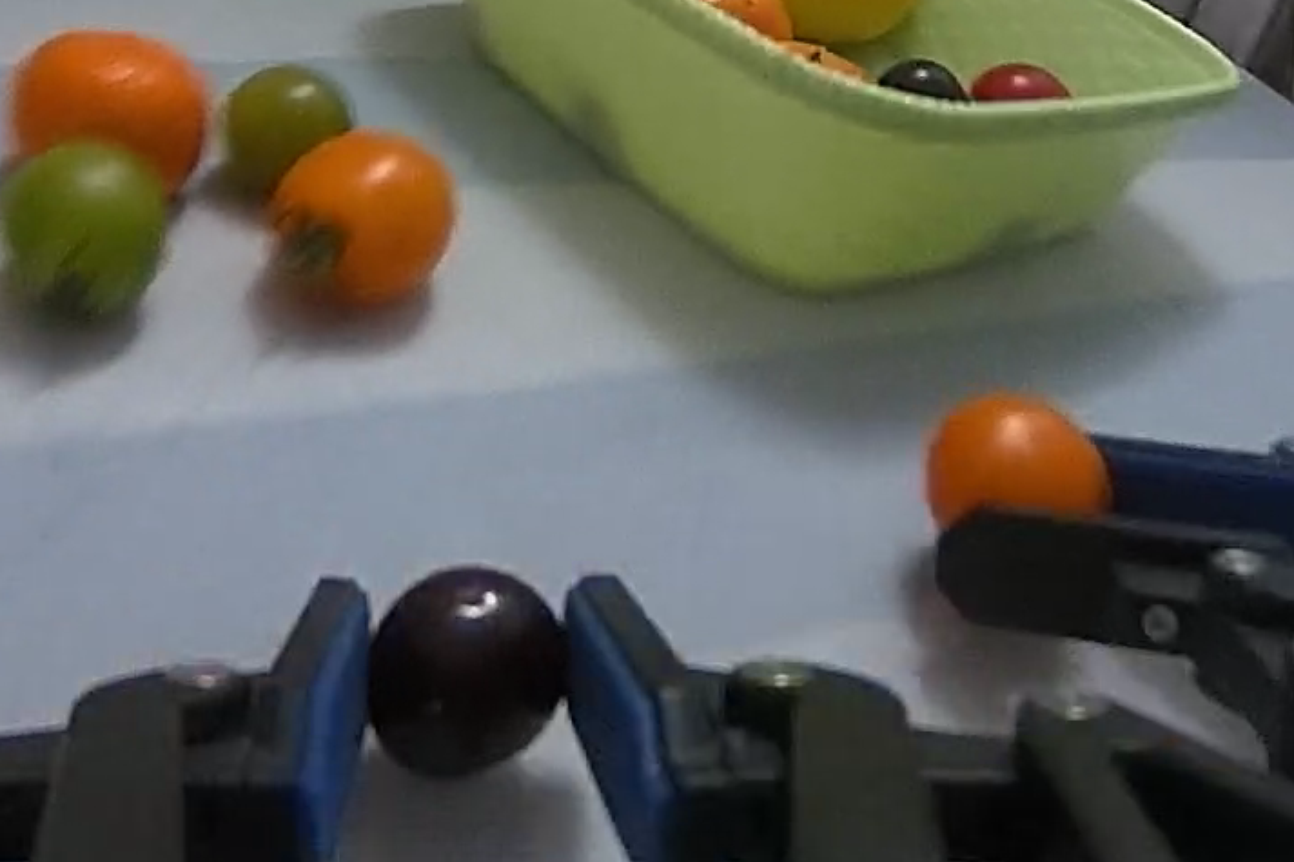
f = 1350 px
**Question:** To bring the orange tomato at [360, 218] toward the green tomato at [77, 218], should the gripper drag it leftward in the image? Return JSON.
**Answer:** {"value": "yes"}

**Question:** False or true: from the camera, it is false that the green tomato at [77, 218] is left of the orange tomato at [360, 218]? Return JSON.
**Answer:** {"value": "false"}

